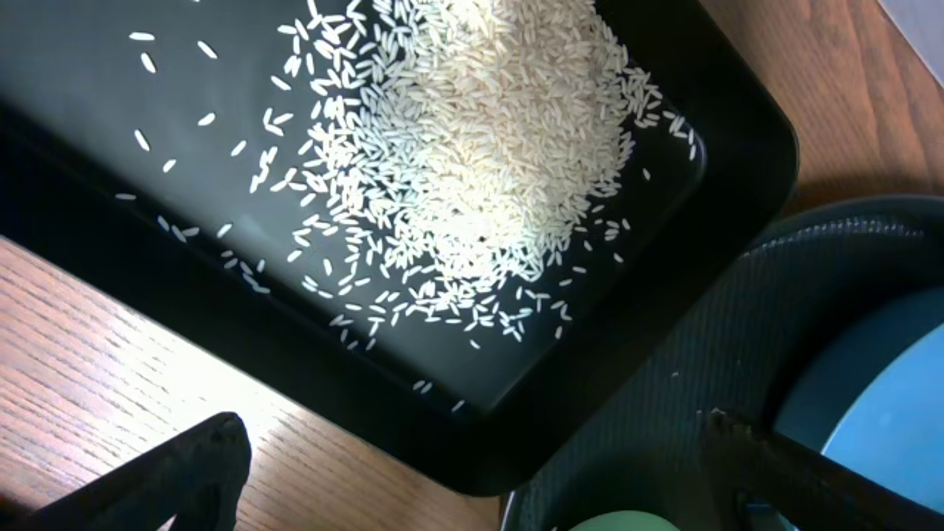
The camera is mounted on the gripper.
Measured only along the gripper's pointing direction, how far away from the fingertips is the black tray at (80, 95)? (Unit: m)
0.096 m.

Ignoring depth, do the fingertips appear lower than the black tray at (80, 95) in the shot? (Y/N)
Y.

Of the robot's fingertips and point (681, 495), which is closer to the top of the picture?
The robot's fingertips.

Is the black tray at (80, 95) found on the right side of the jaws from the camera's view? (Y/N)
N.

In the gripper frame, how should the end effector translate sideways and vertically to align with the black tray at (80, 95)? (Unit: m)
Left by 0.131 m / up by 0.054 m.

